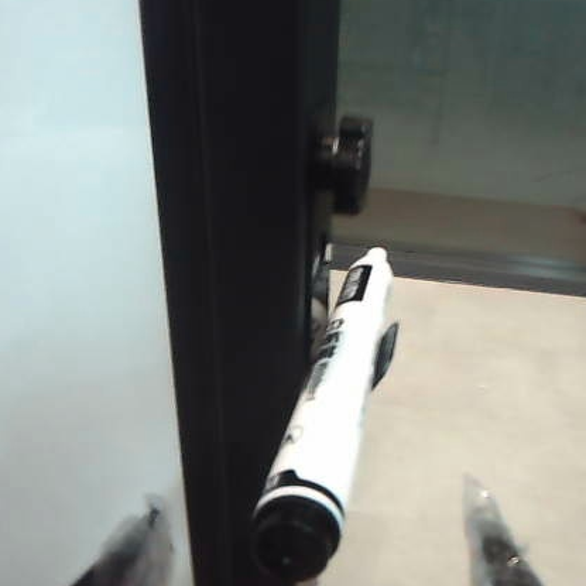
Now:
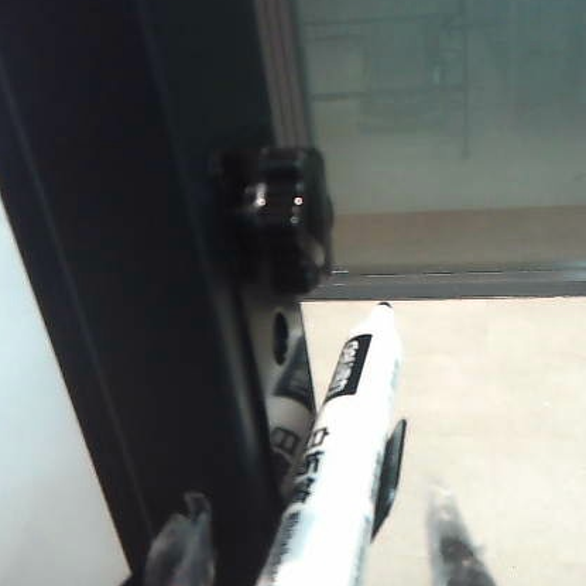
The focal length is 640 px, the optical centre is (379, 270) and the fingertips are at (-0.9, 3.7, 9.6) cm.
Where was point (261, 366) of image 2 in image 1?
[314, 260]
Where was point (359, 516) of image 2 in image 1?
[365, 373]
